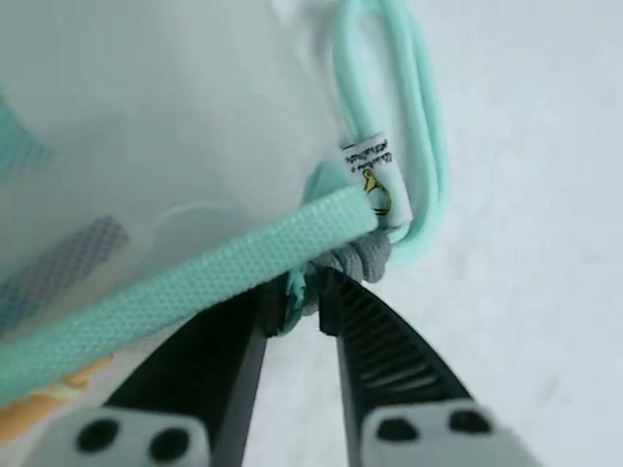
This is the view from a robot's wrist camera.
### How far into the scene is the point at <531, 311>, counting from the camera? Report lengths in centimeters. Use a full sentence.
In this image, the depth of the point at <531, 311> is roughly 17.6 centimeters.

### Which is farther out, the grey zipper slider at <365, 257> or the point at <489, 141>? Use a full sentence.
Seen from the camera, of the grey zipper slider at <365, 257> and the point at <489, 141> the further one is the point at <489, 141>.

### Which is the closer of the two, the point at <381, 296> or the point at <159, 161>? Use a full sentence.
Between the point at <159, 161> and the point at <381, 296>, the nearer to the camera turns out to be the point at <159, 161>.

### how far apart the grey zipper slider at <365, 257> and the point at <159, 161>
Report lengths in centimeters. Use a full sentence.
The straight-line distance between the grey zipper slider at <365, 257> and the point at <159, 161> is 7.2 centimeters.

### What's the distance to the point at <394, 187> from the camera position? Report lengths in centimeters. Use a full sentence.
Measured from the camera, the point at <394, 187> is 16.0 centimeters away.

